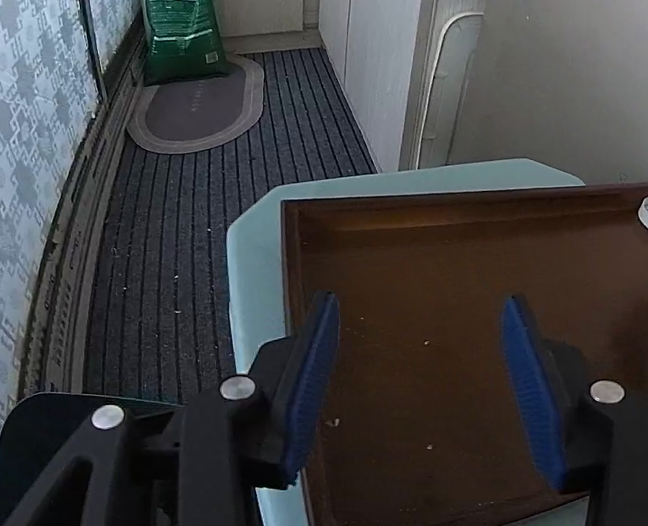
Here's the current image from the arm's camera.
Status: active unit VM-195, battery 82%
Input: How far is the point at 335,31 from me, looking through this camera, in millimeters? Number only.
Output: 1090
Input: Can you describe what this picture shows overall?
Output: Two black gripper jaws with blue pads reach over a brown tray that rests on a pale blue-green surface. Behind it, a narrow passage with dark ribbed carpet leads to an oval mat with a green bag on it. Patterned blue and white material lines the left side, and pale panels stand on the right.
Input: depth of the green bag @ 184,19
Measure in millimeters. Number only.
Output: 1136
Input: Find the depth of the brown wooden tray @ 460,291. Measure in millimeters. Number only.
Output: 221
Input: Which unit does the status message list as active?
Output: The active unit is VM-195.
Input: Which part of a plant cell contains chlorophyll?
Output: Chlorophyll is found in the chloroplasts.
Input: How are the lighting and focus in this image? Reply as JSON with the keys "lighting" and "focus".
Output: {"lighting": "dim to moderate indoor light", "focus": "mostly clear, slightly soft"}
